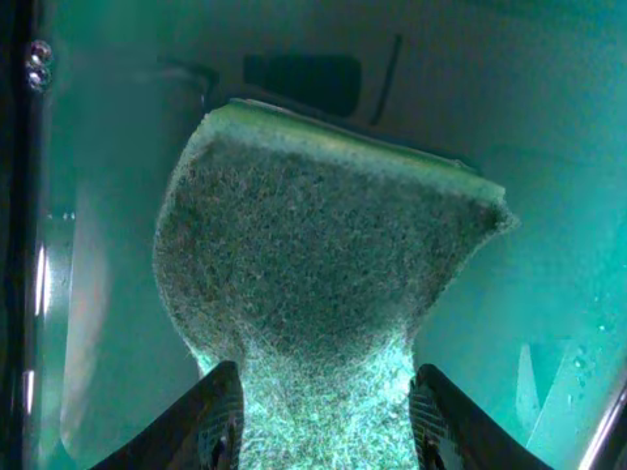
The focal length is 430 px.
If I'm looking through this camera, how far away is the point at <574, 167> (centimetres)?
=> The depth is 10.9 cm.
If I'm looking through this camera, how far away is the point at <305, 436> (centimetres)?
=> The depth is 10.3 cm.
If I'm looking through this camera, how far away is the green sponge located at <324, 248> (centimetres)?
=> The depth is 8.5 cm.
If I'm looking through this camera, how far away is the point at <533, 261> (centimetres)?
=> The depth is 11.6 cm.
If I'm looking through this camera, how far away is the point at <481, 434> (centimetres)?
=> The depth is 6.2 cm.
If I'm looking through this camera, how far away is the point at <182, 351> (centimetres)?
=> The depth is 12.0 cm.
